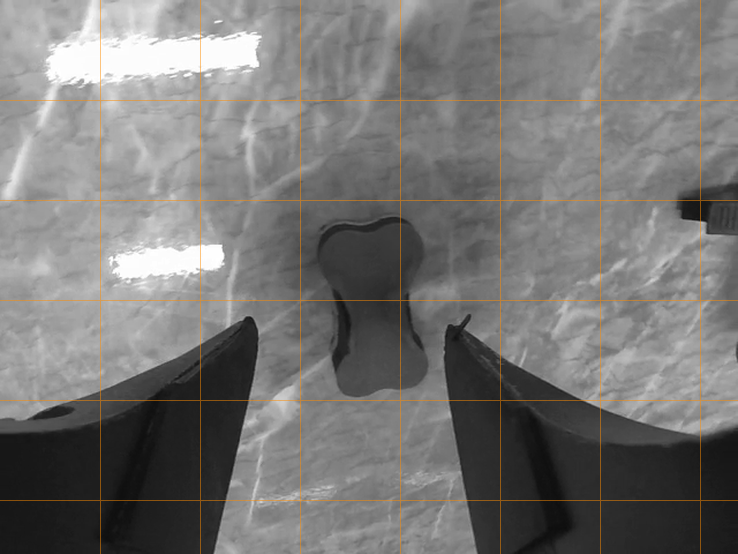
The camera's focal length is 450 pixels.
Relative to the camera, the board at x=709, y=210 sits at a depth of 0.17 m.
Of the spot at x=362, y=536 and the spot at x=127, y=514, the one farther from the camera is the spot at x=362, y=536.
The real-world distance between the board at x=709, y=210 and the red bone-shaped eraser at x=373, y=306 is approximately 0.14 m.
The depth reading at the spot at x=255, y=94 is 0.15 m.
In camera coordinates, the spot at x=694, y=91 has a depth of 0.17 m.
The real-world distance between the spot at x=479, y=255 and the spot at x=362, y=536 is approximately 0.17 m.
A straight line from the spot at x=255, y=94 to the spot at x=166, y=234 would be 0.06 m long.
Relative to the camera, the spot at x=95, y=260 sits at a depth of 0.17 m.
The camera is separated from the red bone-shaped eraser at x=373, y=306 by 0.16 m.
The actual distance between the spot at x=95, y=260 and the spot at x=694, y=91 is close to 0.24 m.
